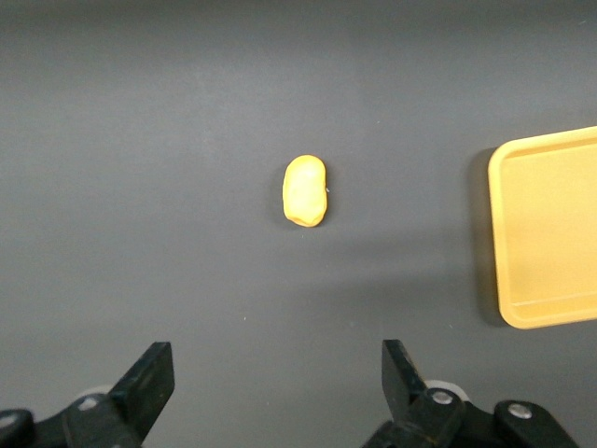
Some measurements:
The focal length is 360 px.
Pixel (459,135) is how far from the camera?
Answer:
Roughly 0.492 m from the viewpoint.
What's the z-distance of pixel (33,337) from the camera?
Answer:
I'd say 0.547 m.
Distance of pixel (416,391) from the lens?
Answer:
Looks like 0.114 m.
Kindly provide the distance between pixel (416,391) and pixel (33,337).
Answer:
approx 0.633 m
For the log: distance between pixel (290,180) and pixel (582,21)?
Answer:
It's about 0.431 m.
